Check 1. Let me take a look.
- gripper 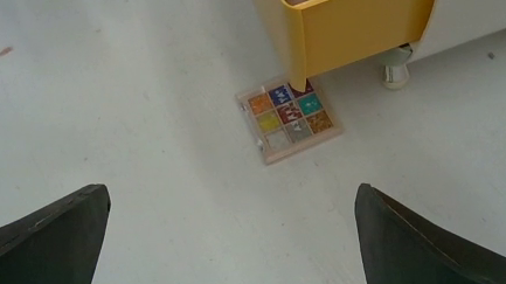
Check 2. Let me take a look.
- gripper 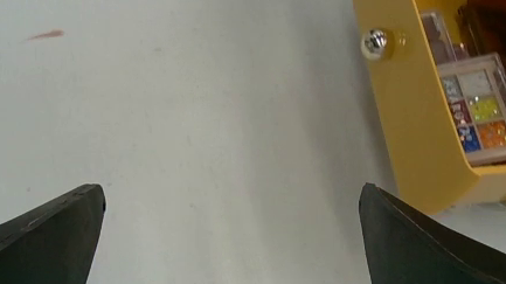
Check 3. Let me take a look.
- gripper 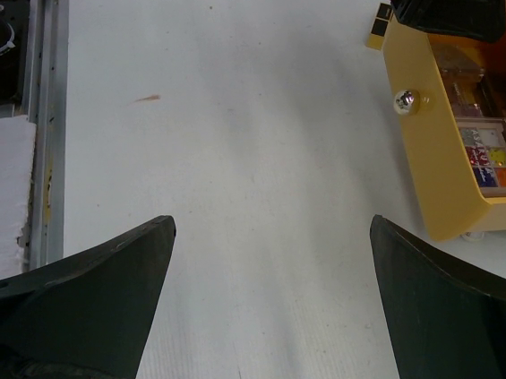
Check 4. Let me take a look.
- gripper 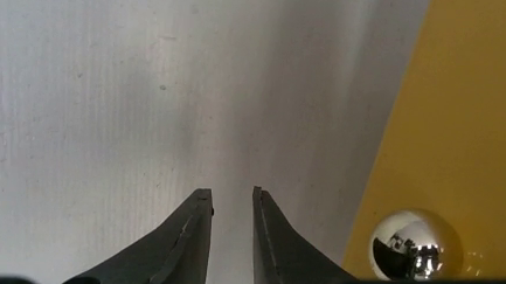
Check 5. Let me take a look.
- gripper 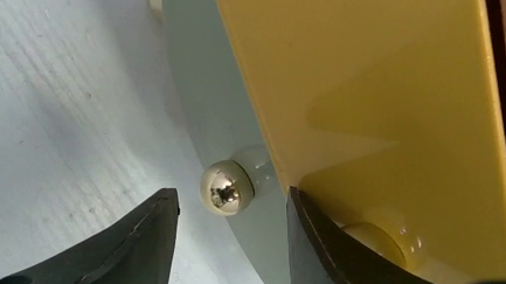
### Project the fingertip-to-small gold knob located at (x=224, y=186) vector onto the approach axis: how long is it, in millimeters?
21

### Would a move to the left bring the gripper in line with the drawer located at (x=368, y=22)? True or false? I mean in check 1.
false

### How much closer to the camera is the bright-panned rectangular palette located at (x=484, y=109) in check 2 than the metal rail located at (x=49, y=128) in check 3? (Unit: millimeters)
132

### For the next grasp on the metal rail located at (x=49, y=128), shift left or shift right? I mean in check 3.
left

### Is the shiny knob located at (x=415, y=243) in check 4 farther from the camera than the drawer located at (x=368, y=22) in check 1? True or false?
false

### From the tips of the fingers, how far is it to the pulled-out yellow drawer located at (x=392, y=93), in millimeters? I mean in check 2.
203

